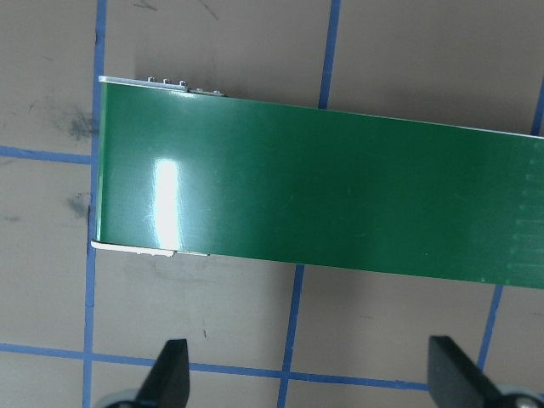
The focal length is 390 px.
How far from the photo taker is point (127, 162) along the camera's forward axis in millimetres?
369

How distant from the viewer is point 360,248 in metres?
0.387

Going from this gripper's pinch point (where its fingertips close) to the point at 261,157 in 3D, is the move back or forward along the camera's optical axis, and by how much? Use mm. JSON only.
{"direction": "forward", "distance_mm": 211}

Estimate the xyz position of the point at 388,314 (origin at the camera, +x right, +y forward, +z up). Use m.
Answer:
(0.136, 0.476, -0.135)

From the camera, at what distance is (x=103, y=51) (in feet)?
1.365

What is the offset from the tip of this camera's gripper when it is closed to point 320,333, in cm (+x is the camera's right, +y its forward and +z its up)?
(4.3, 31.8, -10.0)

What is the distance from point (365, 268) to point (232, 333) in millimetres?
190

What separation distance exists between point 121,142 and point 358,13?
0.277 meters

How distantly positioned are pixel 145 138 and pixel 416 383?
0.434m

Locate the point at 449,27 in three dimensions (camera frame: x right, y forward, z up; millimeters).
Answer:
(185, 419, 188)

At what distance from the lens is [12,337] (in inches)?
18.56

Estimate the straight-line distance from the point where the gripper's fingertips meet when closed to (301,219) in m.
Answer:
0.226

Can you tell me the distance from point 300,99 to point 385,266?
0.651ft

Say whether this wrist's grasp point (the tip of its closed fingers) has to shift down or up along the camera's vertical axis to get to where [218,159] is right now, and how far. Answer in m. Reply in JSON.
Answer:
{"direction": "up", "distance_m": 0.100}

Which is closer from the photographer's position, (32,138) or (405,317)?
(32,138)

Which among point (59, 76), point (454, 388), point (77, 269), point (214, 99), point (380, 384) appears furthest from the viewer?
point (380, 384)

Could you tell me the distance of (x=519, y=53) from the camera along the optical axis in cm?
42.5

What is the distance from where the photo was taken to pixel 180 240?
38.1cm

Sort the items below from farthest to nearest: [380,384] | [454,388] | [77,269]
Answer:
1. [380,384]
2. [77,269]
3. [454,388]

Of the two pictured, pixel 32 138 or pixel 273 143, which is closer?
pixel 273 143

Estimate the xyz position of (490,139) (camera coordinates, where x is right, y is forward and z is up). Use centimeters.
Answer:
(20.5, 37.6, 6.1)

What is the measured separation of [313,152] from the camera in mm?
372

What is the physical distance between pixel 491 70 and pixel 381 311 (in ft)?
0.983

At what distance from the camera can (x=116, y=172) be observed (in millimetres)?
370

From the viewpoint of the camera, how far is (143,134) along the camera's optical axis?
365mm

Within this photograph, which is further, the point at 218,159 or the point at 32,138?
the point at 32,138

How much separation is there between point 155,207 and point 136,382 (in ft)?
0.822
